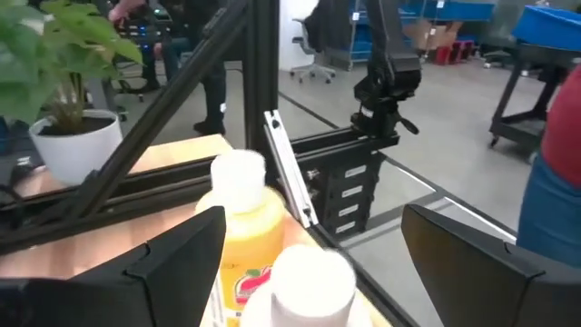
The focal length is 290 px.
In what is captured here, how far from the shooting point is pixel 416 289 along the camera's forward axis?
1.225m

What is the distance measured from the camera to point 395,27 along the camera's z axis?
46.4cm

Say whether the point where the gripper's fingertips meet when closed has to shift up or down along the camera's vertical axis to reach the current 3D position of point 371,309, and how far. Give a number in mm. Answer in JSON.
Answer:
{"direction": "down", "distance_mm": 107}

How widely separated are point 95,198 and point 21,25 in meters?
0.179

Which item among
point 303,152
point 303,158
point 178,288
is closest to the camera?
point 178,288

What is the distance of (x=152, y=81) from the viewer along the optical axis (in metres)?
3.188

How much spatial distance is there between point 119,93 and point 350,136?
321.5 cm

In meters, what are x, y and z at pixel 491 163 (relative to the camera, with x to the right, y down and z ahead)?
(1.508, -0.025, 2.206)

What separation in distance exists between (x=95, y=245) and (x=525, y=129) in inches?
108.24

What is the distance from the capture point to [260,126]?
1.272ft

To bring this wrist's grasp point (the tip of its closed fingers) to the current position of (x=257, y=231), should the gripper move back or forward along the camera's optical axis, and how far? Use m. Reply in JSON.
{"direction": "forward", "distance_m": 0.042}

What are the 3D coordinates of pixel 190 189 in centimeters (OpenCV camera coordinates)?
(-13.3, 3.0, 38.4)

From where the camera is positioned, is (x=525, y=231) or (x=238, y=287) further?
(x=525, y=231)

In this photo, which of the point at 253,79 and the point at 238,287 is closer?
the point at 238,287

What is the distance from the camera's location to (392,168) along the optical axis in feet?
6.921

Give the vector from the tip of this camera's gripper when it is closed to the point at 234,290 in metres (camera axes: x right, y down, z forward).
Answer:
(-0.043, 0.051, 0.056)

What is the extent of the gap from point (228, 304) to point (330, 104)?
10.149 feet

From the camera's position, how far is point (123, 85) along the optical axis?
303.9 centimetres

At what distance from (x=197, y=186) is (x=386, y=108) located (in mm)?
339

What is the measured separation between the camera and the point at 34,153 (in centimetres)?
44.1

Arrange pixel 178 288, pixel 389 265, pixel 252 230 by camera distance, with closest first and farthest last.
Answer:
pixel 178 288
pixel 252 230
pixel 389 265

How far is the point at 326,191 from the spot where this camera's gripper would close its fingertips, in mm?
390

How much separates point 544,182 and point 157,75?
11.261 feet

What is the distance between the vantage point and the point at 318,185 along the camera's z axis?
1.627 feet

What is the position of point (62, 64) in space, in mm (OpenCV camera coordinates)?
(-235, -103, 297)

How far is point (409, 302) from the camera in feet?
3.850
